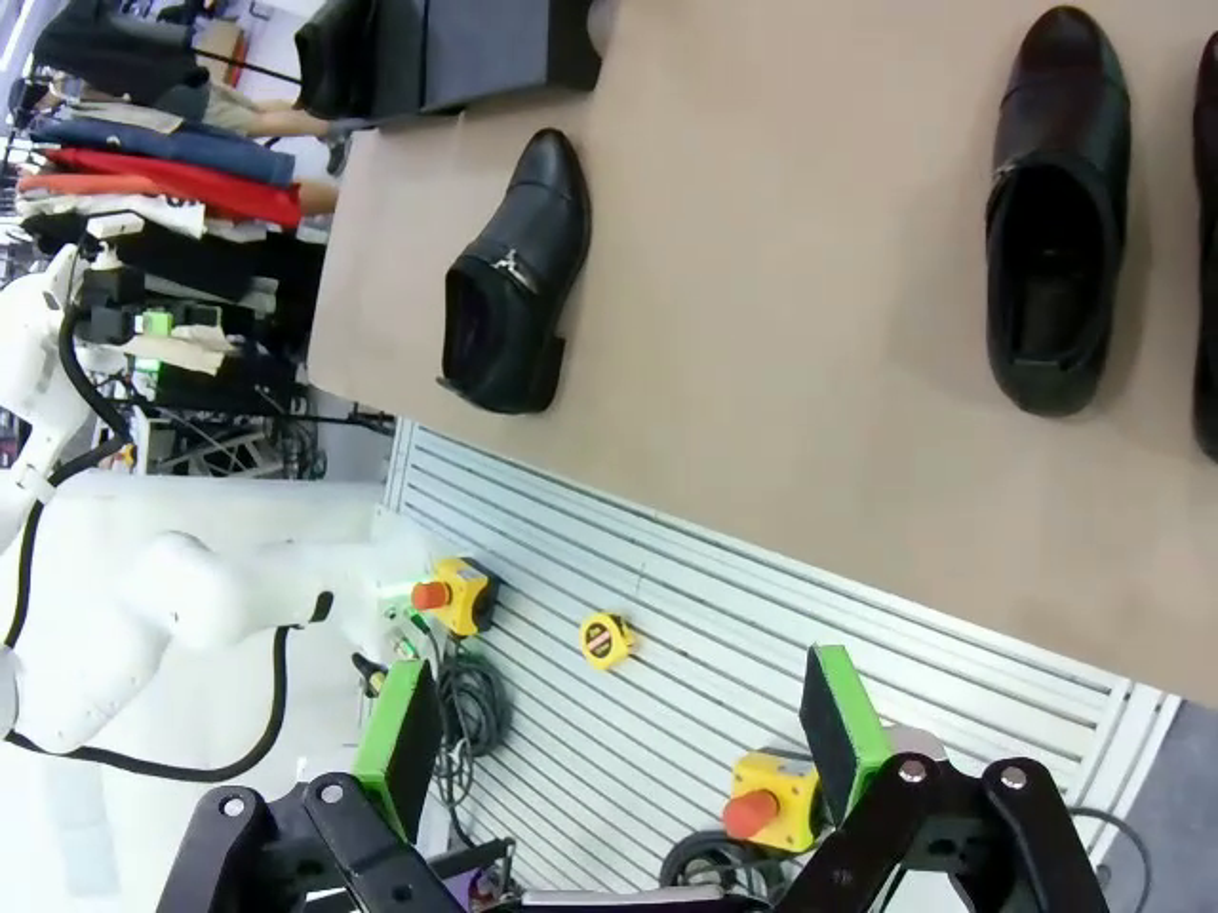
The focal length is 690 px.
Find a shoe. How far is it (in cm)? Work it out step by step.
Location: (509, 284)
Opposite edges: (461, 256), (574, 282)
Apparent span = √((574 − 461)² + (282 − 256)²) = 116 px
Real span ≈ 10.4 cm
Distance = focal length × real span / apparent span = 690 × 10.4 / 116 = 61.9 cm
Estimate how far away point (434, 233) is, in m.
0.768
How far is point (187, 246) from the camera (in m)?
1.467
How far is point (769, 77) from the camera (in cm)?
47.9
